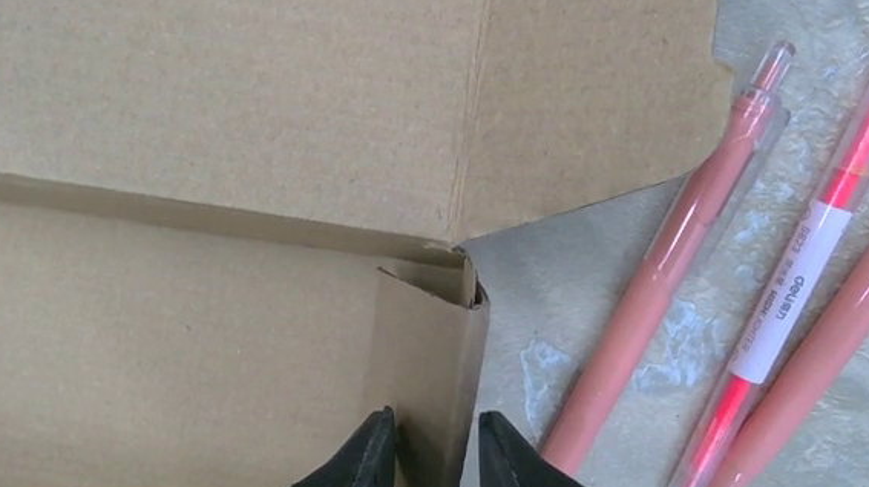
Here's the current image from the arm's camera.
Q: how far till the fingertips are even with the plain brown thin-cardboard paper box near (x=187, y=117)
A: Approximately 2.6 cm
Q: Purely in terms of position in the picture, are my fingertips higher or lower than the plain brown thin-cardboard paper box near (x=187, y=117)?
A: Lower
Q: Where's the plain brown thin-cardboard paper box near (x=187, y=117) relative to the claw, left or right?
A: Left
